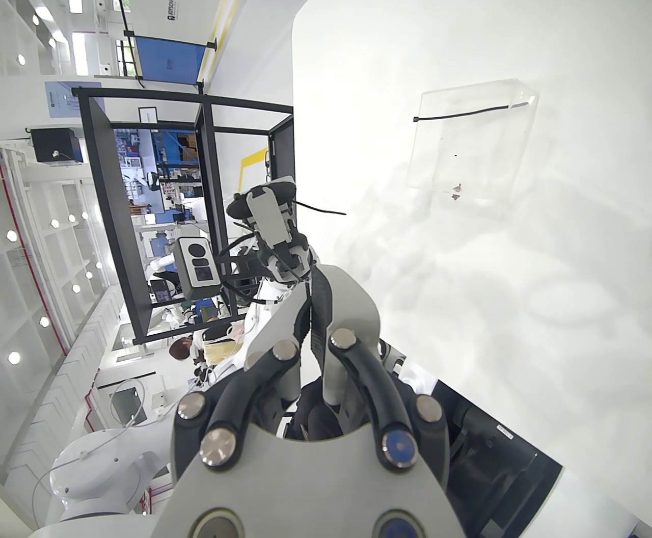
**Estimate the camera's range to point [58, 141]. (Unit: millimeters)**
2384 mm

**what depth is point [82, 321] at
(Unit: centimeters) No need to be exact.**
406 cm

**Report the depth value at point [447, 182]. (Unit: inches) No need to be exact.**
11 in

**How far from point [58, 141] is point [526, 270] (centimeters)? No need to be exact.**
388 cm

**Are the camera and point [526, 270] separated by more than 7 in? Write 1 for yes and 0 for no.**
1

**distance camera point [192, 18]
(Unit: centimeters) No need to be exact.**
219 cm

